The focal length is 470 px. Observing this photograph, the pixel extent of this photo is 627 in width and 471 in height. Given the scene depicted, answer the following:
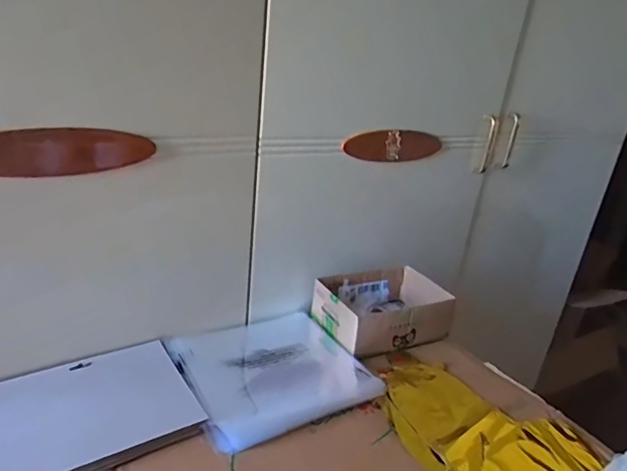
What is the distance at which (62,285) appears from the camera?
0.68m

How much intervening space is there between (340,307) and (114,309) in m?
0.34

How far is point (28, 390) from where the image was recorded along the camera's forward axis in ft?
1.73

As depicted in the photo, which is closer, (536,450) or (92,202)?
(536,450)

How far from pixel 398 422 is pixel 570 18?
2.513 ft

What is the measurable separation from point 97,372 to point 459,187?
68.5 centimetres

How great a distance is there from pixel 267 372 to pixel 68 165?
1.113 ft

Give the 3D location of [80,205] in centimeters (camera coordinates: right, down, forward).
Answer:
(-32.9, -4.2, 65.9)

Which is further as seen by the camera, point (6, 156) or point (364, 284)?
point (364, 284)

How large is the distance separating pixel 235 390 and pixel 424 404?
9.43 inches

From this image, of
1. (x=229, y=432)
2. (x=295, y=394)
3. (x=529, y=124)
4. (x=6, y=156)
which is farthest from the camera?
(x=529, y=124)

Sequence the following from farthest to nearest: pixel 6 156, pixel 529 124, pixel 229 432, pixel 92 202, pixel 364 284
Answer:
pixel 529 124 → pixel 364 284 → pixel 92 202 → pixel 229 432 → pixel 6 156

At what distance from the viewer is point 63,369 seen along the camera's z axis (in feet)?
1.85

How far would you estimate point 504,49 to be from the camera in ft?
2.66

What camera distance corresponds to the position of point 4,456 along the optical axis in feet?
1.46

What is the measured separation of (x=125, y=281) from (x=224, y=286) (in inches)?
5.77

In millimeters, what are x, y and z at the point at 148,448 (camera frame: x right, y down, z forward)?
(-171, 219, 482)

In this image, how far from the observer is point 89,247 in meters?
0.68

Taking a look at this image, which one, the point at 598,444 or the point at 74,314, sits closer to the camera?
the point at 598,444

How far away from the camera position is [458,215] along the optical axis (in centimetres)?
92.9

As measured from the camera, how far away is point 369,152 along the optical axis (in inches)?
29.23

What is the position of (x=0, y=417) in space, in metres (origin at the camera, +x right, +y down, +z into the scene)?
(-0.326, 0.190, 0.487)

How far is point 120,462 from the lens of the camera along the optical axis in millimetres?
463
